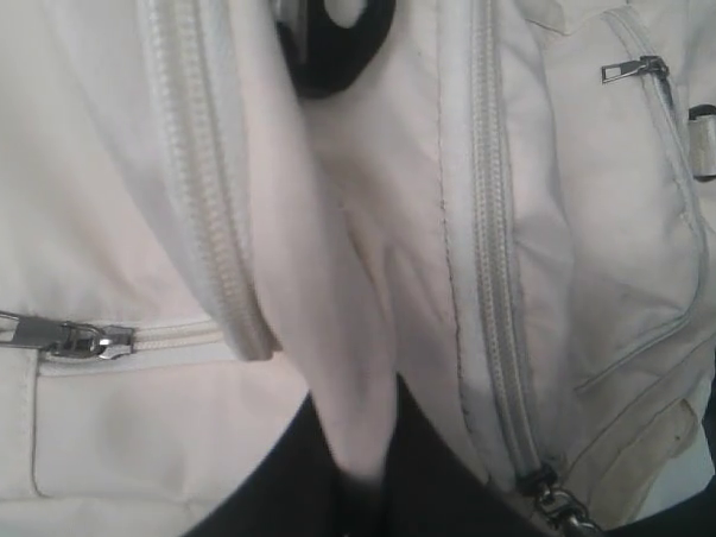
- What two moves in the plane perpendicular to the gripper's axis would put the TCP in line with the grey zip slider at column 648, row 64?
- right by 0.177 m, up by 0.057 m
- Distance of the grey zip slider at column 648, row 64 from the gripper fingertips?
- 0.327 m
